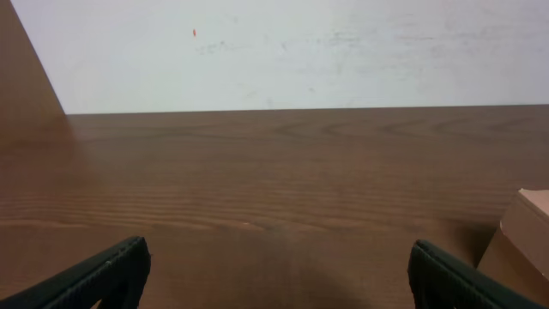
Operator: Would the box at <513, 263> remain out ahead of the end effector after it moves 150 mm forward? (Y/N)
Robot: N
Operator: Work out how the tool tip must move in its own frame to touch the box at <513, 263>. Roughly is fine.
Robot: 19 cm right, 10 cm down, 9 cm forward
